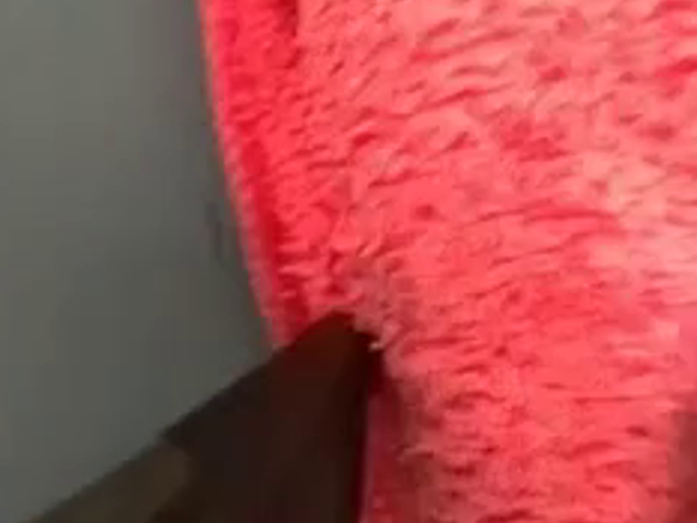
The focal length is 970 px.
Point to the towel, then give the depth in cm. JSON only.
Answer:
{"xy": [513, 216], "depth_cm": 9.4}

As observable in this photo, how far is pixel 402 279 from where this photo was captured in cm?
9.7

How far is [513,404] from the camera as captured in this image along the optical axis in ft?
0.316

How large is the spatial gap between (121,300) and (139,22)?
3.4 centimetres

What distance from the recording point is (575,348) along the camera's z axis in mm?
95

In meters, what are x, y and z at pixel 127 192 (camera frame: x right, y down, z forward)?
(-0.027, -0.009, 0.122)

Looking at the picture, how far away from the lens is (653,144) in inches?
3.65

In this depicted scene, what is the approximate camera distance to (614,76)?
0.092m

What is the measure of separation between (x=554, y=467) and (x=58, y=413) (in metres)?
0.063

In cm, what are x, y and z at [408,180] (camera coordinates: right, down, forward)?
(0.6, -0.8, 9.5)

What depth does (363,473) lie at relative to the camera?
10.5 cm

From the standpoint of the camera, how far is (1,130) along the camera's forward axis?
4.60 inches

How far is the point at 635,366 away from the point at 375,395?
0.087 ft

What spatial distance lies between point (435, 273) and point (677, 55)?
0.105 ft

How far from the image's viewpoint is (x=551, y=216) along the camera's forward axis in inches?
3.67
